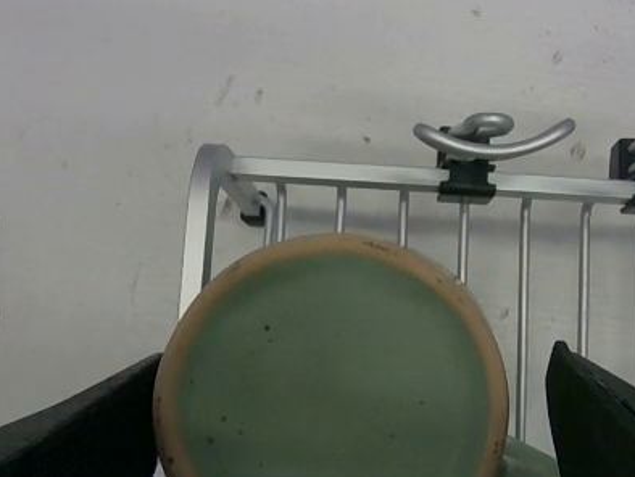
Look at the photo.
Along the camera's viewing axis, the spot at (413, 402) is 122mm out.
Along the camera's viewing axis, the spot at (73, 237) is 303mm out.
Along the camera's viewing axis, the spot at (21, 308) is 299mm out.
